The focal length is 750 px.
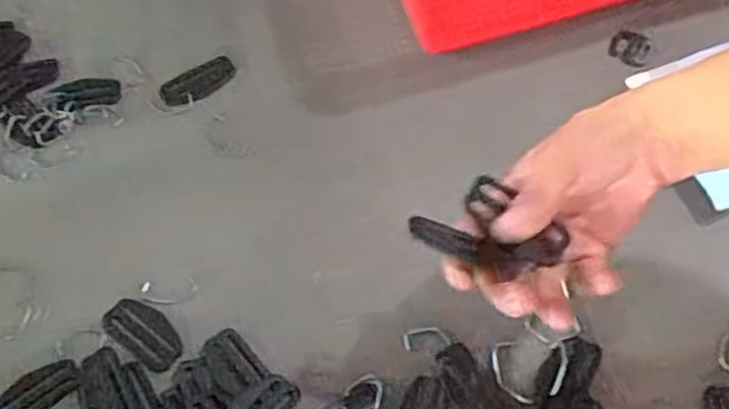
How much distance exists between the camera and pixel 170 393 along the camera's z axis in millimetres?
460

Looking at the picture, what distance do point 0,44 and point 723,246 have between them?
0.575m

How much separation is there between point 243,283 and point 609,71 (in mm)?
314

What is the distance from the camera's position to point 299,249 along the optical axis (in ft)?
1.693

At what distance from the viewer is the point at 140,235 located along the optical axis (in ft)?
1.728

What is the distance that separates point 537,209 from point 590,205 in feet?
0.209

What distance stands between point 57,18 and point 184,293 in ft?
0.959

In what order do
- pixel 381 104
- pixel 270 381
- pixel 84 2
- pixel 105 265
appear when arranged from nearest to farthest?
pixel 270 381 → pixel 105 265 → pixel 381 104 → pixel 84 2

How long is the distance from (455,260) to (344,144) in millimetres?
216

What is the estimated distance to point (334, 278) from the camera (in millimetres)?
503

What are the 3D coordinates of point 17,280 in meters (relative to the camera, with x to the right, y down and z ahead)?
(-0.240, 0.053, 0.522)

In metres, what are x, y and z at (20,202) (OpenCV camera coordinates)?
(-0.254, -0.002, 0.557)

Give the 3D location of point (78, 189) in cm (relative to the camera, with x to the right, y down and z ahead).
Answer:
(-21.1, -1.1, 55.7)

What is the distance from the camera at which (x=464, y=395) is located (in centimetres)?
45.1

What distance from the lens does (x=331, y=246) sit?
51.6 centimetres

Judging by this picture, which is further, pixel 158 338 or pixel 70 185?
pixel 70 185

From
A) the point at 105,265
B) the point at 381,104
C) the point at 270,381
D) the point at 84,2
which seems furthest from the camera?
the point at 84,2

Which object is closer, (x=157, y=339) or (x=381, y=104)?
(x=157, y=339)

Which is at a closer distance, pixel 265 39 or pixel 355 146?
pixel 355 146

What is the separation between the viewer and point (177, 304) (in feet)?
1.631

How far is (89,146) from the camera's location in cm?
57.2

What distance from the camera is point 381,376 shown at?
463 mm

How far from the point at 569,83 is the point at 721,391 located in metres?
0.246
